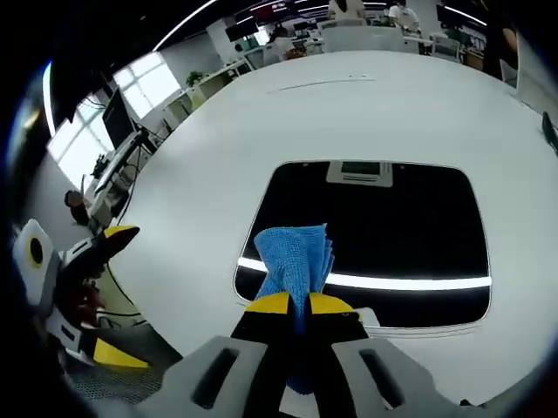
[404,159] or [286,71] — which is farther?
[286,71]

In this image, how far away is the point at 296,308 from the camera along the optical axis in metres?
0.092

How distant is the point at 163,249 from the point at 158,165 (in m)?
0.375

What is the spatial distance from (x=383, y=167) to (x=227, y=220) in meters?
0.189

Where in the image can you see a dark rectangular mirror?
(410, 226)

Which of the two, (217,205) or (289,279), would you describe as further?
(217,205)

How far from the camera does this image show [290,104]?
0.352 metres

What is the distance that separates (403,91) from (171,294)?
1.831 ft

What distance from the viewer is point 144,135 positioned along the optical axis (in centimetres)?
61.9

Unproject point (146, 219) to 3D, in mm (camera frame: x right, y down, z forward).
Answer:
(-285, 14, 290)

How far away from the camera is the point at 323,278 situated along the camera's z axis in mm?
128

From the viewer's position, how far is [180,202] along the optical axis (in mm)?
270

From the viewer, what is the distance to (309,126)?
0.273 m

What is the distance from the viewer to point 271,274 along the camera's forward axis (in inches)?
4.67

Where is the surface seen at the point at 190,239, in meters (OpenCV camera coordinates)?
(-0.129, 0.036, 0.216)

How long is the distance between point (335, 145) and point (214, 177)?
18.8 cm

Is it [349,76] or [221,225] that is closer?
[221,225]

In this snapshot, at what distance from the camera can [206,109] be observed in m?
0.617
